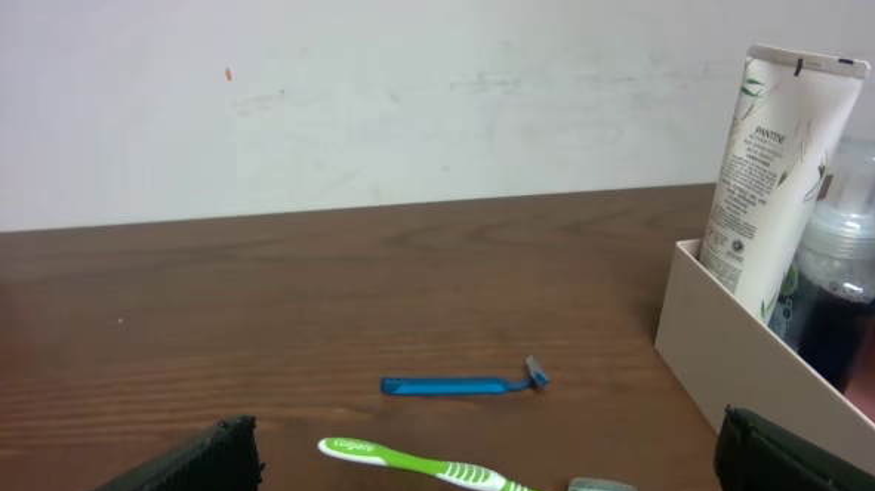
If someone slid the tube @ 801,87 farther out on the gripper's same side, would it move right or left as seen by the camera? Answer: right
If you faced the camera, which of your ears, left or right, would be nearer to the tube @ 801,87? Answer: left
